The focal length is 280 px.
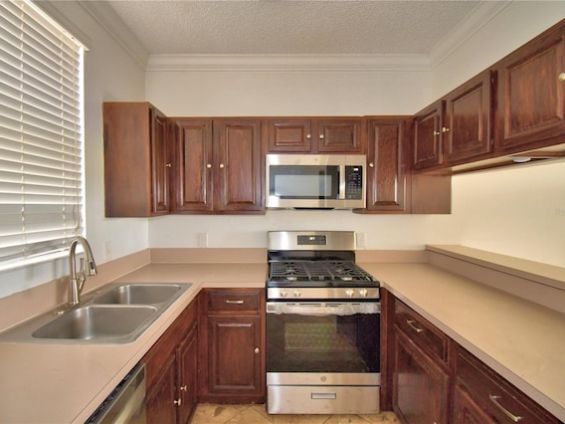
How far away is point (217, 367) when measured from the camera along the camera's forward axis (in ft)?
6.22

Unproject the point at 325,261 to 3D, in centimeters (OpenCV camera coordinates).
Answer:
(37, 42, 239)

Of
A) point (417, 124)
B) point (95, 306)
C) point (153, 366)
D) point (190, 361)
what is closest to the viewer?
point (153, 366)

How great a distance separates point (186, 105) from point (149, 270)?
1450 millimetres

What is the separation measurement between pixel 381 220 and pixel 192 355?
185 centimetres

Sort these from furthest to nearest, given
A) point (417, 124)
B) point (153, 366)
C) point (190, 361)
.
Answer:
point (417, 124)
point (190, 361)
point (153, 366)

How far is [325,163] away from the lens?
7.01 ft

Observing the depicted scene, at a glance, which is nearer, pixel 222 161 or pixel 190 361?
pixel 190 361

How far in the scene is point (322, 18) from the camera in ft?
6.27

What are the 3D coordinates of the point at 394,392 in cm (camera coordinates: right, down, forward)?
(74, 119, 185)

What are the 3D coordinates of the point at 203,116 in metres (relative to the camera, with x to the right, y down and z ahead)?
(-0.66, -0.79, 2.26)

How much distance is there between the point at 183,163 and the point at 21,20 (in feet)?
3.76

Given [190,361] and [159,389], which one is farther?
[190,361]

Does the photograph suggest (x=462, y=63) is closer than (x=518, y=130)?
No

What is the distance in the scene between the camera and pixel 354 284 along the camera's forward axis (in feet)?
6.12

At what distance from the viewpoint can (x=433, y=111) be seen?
192cm

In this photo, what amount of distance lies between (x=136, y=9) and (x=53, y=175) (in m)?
1.24

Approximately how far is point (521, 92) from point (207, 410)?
8.38 feet

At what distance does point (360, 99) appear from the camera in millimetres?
2470

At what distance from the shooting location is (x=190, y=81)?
2.41 meters

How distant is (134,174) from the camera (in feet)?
5.71

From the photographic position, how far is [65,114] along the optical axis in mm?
1429

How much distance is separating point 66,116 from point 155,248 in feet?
4.20
